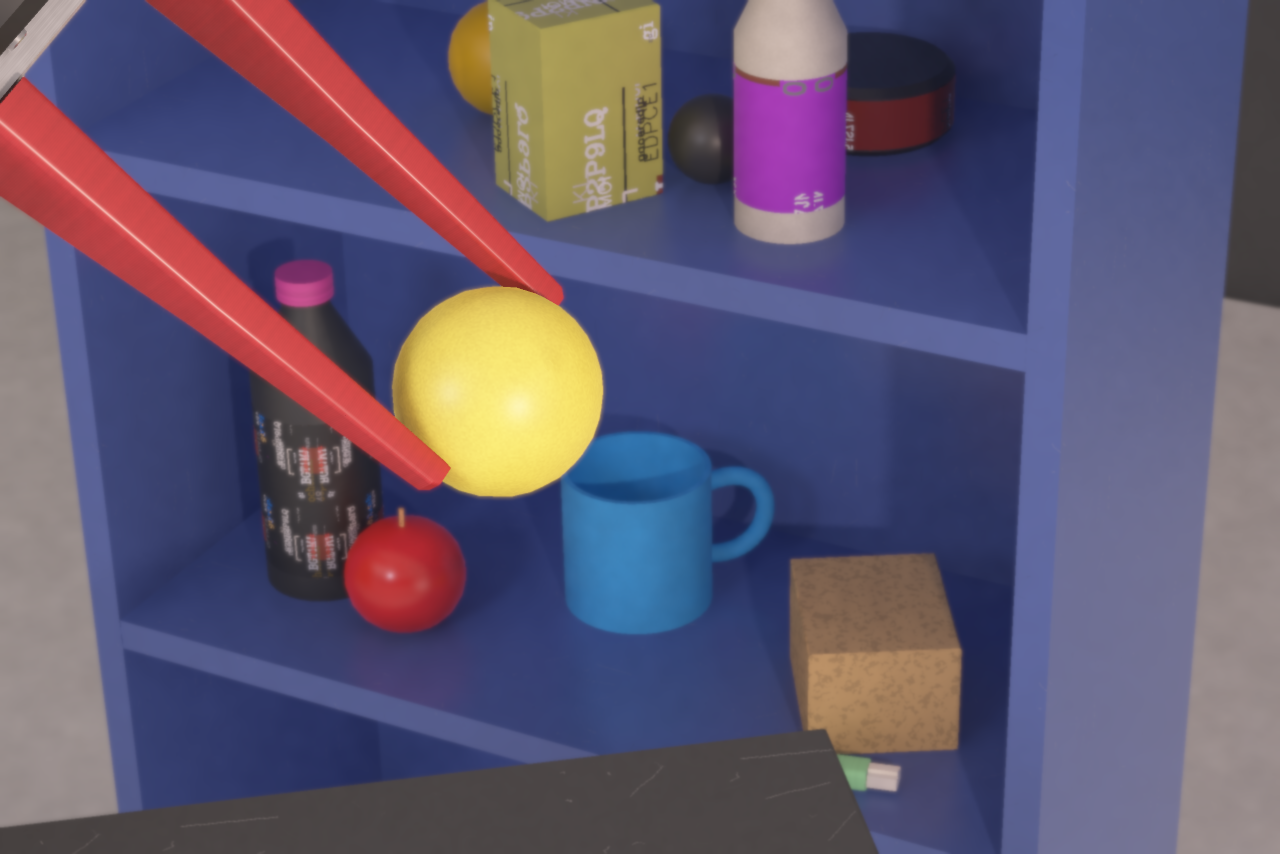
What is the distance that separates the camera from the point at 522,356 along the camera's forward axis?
1.869ft

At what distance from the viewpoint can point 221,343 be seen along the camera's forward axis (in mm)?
563

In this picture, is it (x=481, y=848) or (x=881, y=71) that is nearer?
(x=481, y=848)

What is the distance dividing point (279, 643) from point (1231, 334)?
5.915ft

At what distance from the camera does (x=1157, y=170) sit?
1291 mm

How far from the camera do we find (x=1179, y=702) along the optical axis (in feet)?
5.054

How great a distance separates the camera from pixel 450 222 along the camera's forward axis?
59.0cm

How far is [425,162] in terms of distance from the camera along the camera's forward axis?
1.925 feet

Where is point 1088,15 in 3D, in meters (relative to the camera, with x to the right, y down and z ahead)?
(0.179, -0.164, 1.155)

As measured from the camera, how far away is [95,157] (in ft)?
1.783

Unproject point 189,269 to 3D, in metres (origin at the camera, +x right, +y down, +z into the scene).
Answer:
(-0.086, -0.030, 0.552)

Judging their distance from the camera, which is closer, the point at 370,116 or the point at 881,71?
the point at 370,116

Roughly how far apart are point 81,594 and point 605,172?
1471 mm

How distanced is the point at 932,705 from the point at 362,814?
503 millimetres

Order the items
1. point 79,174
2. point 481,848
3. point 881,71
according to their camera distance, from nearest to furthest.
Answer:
point 79,174 < point 481,848 < point 881,71

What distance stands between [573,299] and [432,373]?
106.4 cm

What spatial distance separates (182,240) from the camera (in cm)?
55.2

